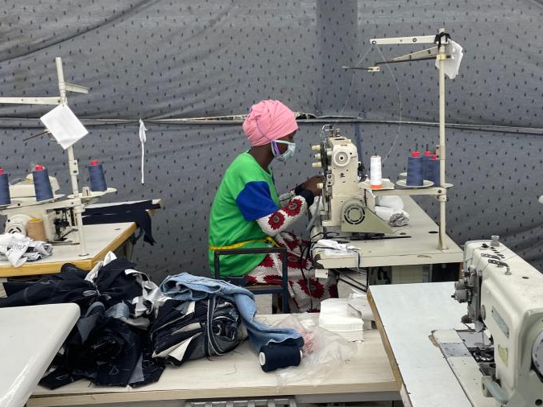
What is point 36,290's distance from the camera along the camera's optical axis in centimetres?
223

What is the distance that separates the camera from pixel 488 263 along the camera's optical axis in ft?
5.09

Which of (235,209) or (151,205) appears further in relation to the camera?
(151,205)

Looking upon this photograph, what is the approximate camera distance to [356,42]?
4526mm

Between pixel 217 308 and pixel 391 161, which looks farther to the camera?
pixel 391 161

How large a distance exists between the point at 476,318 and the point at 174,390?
0.88 meters

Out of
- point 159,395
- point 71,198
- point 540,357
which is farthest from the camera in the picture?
point 71,198

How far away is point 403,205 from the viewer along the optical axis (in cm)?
386

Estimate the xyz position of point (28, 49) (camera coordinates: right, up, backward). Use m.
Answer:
(-1.69, 1.08, -4.53)

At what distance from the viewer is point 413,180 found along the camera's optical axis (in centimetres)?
318

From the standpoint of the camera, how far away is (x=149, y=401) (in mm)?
1899

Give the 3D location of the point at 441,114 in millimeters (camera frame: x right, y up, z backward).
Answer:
(783, 411, -2916)

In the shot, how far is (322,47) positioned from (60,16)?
72.8 inches

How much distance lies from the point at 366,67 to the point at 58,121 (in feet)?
7.61

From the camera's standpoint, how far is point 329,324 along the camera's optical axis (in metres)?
2.20

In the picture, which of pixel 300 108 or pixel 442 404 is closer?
pixel 442 404

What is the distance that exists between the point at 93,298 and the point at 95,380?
0.29m

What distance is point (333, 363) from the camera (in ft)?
6.56

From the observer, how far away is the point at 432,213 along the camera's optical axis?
4702mm

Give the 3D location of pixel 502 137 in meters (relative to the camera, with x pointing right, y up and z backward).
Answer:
(1.70, 0.49, -4.64)

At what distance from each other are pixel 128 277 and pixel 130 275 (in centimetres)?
1

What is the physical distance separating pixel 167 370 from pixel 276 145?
1.81 meters

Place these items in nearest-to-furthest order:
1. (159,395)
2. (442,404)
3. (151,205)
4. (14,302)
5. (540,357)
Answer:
(540,357), (442,404), (159,395), (14,302), (151,205)
